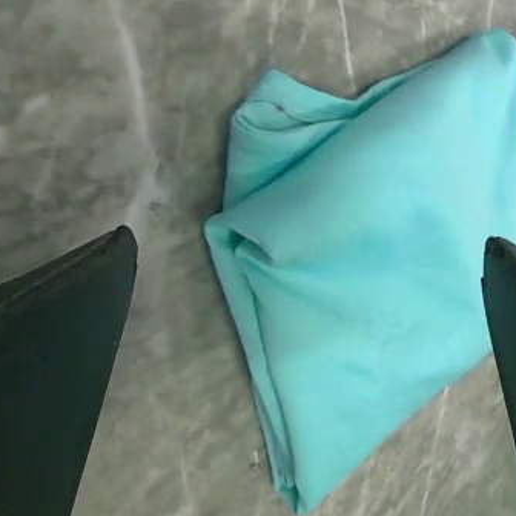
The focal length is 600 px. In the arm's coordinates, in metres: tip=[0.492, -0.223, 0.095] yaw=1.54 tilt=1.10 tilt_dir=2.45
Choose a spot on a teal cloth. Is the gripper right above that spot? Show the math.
Teal cloth: at (366, 203)
Spot straight below the gripper: (133, 212)
Error right in the image ≈ 0.072 m
Error up in the image ≈ -0.001 m
Image right, in the arm's axes = (cos(yaw), sin(yaw)) = (cos(1.54), sin(1.54)) = (0.031, 1.000)
Image up, in the arm's axes = (-sin(yaw), cos(yaw)) = (-1.000, 0.031)
Move = error right × image right + error up × image up = 0.072 × (0.031, 1.000) + (-0.001) × (-1.000, 0.031) = (0.003, 0.072) m
Goal = tip + move = (0.492, -0.223) + (0.003, 0.072) = (0.495, -0.151) m
Length of the move = √(0.003² + 0.072²) = 0.072 m
Lined up (within 0.02 m)? 0.072 ≥ 0.02, so no
